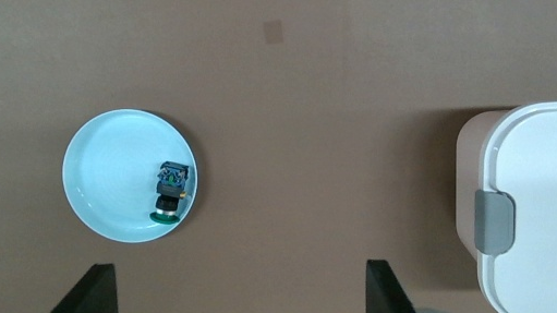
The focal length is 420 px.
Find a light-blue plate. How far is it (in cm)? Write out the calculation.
Pixel: (116, 156)
Endpoints: (62, 176), (196, 176)
Size in the image = 196 - 62 = 134 px
True size: about 18.5 cm
Depth = focal length * true size / size in the image = 420 * 18.5 / 134 = 58.0 cm
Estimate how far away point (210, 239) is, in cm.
59.4
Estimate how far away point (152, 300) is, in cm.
60.6
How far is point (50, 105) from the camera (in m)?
0.58
